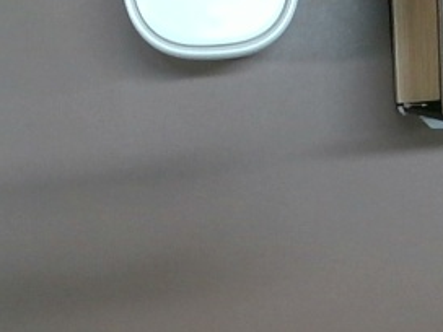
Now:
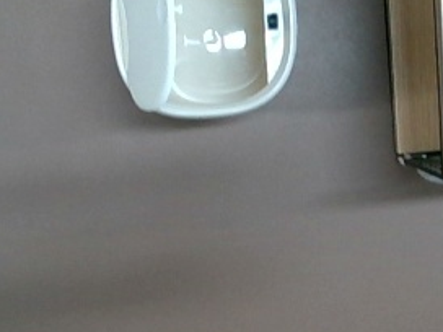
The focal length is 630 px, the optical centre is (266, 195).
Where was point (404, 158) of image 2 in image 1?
[404, 107]
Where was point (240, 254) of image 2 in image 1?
[243, 201]
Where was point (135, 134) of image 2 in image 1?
[142, 83]
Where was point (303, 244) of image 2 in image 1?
[305, 192]
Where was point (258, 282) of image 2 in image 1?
[260, 229]
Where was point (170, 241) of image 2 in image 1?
[174, 188]
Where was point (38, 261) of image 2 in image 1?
[45, 207]
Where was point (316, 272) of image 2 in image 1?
[317, 220]
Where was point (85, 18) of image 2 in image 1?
out of view
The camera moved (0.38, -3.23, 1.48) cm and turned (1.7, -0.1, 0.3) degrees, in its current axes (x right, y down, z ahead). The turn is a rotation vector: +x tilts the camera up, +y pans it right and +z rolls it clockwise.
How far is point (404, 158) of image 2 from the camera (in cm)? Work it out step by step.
In image 1: (404, 107)
Lens distortion: small
With the camera's turn undone = (404, 107) rotated by (-1.7, 0.1, -0.3) degrees = (404, 125)
Shift in y = 125 − 158 = -33 px
Pixels from centre = 125 − 195 = -70 px
Depth = (focal length × move down − pixels from centre × move ahead) ÷ shift = (630 × (-3.23) − (-70) × 1.48) ÷ (-33) = (-2034.9 − (-103.6)) ÷ (-33) = -1931.3 ÷ (-33) = 58.5 cm
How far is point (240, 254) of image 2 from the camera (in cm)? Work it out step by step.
In image 1: (243, 201)
Lens distortion: small
With the camera's turn undone = (243, 201) rotated by (-1.7, 0.1, -0.3) degrees = (244, 220)
Shift in y = 220 − 254 = -34 px
Pixels from centre = 220 − 195 = 25 px
Depth = (focal length × move down − pixels from centre × move ahead) ÷ shift = (630 × (-3.23) − 25 × 1.48) ÷ (-34) = (-2034.9 − 37) ÷ (-34) = -2071.9 ÷ (-34) = 60.9 cm
